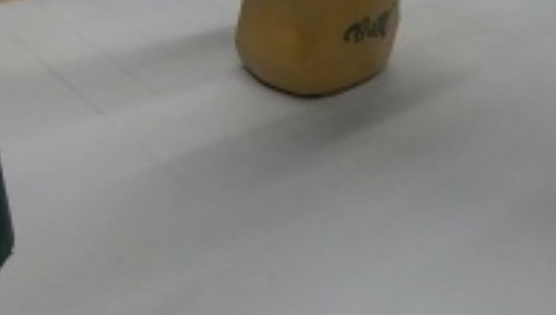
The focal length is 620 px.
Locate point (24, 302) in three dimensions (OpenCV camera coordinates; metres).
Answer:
(-0.078, 0.044, 0.190)

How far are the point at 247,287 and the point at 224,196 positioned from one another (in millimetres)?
48

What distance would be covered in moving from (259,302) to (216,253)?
1.04 inches

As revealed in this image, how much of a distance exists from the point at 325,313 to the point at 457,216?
0.073m

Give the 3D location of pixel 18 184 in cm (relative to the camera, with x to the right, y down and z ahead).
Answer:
(-9.8, 1.0, 23.7)

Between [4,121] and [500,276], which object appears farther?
[4,121]

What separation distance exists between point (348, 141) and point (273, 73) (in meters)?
0.055

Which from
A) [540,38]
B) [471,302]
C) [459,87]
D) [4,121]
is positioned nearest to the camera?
[471,302]

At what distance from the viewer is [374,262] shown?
0.698 ft

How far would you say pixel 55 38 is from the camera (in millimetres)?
344

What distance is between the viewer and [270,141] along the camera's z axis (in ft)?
0.889

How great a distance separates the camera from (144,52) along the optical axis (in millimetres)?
337

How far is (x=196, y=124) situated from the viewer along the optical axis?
280 millimetres

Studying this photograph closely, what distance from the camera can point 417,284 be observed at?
204 millimetres

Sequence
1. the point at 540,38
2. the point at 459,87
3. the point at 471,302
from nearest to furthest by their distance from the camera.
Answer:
the point at 471,302
the point at 459,87
the point at 540,38

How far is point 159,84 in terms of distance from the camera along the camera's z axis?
0.308 metres

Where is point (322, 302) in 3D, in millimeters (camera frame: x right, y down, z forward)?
(14, 46, 196)

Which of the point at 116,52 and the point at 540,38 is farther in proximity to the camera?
the point at 540,38

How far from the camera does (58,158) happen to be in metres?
0.252

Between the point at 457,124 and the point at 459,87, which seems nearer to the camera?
the point at 457,124

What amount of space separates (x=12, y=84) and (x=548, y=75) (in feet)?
0.912

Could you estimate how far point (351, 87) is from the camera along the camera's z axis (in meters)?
0.314

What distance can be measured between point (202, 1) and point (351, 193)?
0.683 feet
